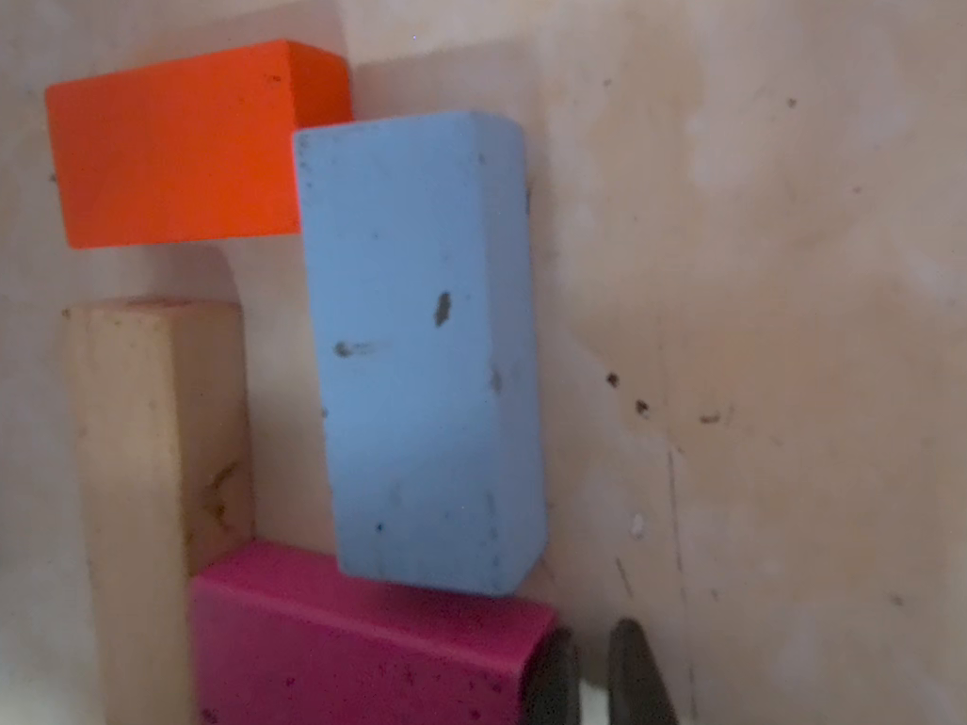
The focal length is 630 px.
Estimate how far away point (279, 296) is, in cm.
11.0
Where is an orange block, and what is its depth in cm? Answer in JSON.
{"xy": [169, 137], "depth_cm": 9.6}
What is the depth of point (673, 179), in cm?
8.6
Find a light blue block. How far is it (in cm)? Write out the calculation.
Position in the image: (414, 216)
Opposite edges: (408, 117), (436, 586)
Apparent size = sqrt((436 - 408)^2 + (586 - 117)^2) = 470 px
Physical size ≈ 6.0 cm
Distance = focal length * physical size / apparent size = 630 * 6.0 / 470 = 8.0 cm
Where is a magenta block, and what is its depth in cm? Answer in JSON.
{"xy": [363, 683], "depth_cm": 9.5}
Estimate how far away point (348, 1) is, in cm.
9.8
